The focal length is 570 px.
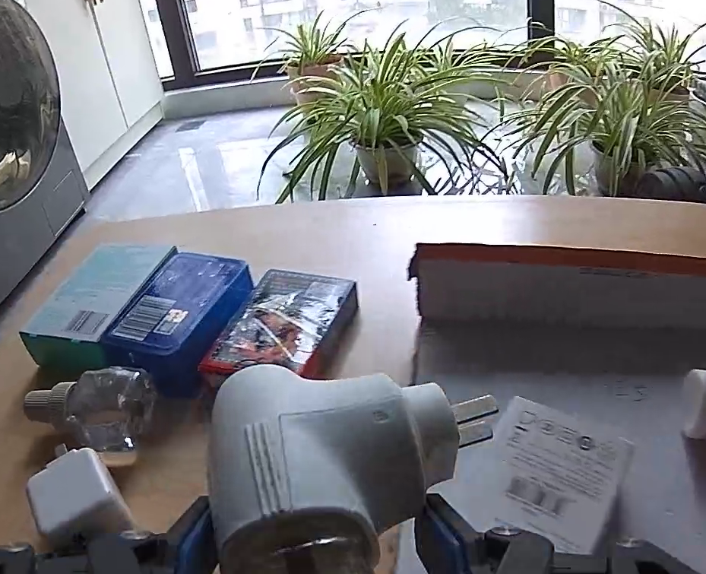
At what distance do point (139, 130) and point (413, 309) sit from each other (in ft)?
5.353

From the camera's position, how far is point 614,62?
46.10 inches

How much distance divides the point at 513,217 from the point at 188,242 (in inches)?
9.62

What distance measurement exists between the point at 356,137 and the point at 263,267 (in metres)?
0.843

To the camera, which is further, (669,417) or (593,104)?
(593,104)

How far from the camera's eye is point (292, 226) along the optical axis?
422 millimetres

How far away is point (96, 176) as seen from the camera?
4.772 feet

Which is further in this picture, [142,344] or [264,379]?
[142,344]

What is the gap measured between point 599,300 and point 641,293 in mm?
25

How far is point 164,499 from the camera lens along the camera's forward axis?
0.787 feet

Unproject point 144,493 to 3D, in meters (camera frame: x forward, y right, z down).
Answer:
(0.243, -0.099, 0.096)

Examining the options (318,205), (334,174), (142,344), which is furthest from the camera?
(334,174)

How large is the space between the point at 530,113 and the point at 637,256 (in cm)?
99.8

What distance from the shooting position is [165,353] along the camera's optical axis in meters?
0.276

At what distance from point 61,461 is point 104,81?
1534mm

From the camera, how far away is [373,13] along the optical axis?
169.1 centimetres

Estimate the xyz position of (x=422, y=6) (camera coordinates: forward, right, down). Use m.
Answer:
(1.657, 0.229, -0.906)

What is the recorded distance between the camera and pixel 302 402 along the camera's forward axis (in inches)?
4.80

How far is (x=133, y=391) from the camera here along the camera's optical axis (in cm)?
26.7

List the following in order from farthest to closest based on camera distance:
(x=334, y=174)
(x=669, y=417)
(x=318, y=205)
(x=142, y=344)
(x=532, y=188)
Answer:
(x=334, y=174) > (x=532, y=188) > (x=318, y=205) > (x=142, y=344) > (x=669, y=417)

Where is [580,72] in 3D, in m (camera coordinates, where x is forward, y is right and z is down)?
(1.154, 0.513, -0.500)

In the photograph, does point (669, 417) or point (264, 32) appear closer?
point (669, 417)

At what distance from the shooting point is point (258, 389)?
12.7 cm
